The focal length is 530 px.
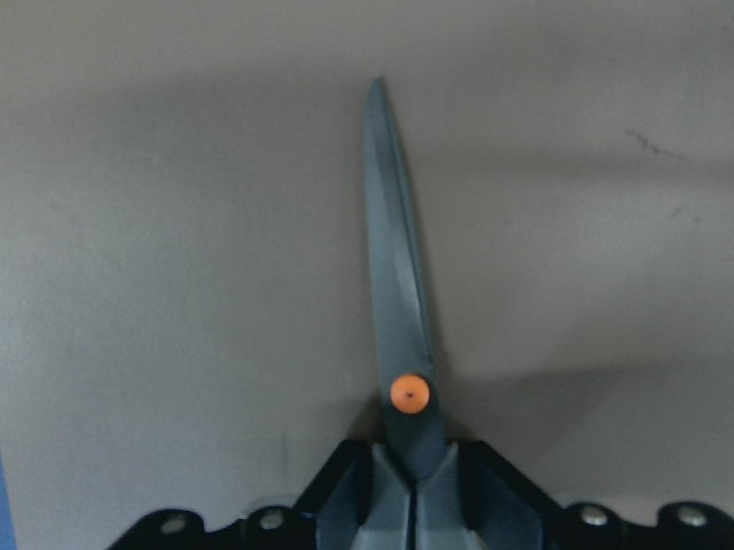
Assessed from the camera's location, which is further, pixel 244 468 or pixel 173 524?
pixel 244 468

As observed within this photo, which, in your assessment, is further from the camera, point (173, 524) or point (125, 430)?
point (125, 430)

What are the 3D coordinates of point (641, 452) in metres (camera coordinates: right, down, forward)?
(0.074, 0.049, 0.146)

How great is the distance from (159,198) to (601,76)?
0.390 ft

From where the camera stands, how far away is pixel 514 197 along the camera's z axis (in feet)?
0.455

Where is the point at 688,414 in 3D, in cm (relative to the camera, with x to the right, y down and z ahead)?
(8.6, 3.8, 14.4)

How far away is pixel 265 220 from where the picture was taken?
0.140 m

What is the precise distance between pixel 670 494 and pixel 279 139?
0.144m

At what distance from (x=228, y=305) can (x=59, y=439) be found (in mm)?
62

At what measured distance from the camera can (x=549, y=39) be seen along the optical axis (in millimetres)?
135

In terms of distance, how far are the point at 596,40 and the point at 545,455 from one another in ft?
0.362

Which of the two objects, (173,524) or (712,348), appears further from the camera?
(712,348)

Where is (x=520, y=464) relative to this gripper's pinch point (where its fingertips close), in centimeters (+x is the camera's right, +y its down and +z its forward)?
(2.9, -0.6, -1.4)

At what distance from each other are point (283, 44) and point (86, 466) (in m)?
0.128

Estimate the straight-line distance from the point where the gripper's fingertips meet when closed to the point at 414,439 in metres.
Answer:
0.028

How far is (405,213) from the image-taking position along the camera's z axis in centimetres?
13.6

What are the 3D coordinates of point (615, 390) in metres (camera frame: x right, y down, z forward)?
(0.066, 0.032, 0.144)

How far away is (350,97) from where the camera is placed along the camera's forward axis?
13.7 cm

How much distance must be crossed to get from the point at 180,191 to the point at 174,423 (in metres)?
0.064

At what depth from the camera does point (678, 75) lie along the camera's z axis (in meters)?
0.135

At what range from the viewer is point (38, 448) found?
0.148 meters

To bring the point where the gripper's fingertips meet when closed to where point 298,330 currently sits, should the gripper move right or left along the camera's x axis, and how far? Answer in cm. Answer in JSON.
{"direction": "left", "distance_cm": 3.2}

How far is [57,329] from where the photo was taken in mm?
145

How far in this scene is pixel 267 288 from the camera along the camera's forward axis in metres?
0.142
